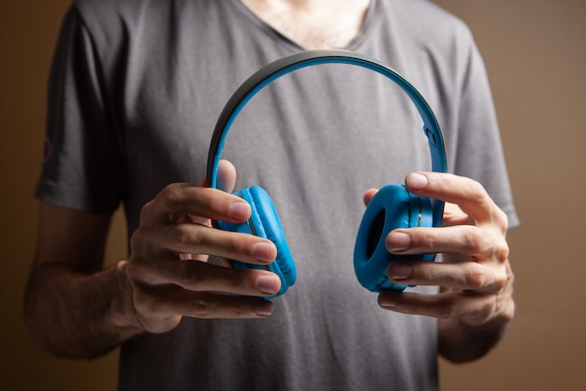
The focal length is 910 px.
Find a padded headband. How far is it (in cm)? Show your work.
Pixel: (312, 61)
Edges: (229, 98), (432, 112)
Apparent size = √((432 - 229)² + (112 - 98)²) = 203 px
Actual size ≈ 13.9 cm
Distance = focal length · actual size / apparent size = 910 · 13.9 / 203 = 62.3 cm
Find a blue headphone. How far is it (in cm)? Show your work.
Pixel: (377, 209)
Edges: (241, 85), (432, 260)
Apparent size = √((432 - 241)² + (260 - 85)²) = 259 px
Actual size ≈ 18.2 cm
Distance = focal length · actual size / apparent size = 910 · 18.2 / 259 = 63.9 cm
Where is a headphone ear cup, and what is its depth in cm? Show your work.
Pixel: (267, 231)
Edges: (245, 188), (287, 288)
Apparent size = √((287 - 245)² + (288 - 188)²) = 108 px
Actual size ≈ 7.6 cm
Distance = focal length · actual size / apparent size = 910 · 7.6 / 108 = 64.0 cm
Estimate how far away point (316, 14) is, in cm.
88.7
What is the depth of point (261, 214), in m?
0.645
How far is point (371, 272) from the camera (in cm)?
65.1
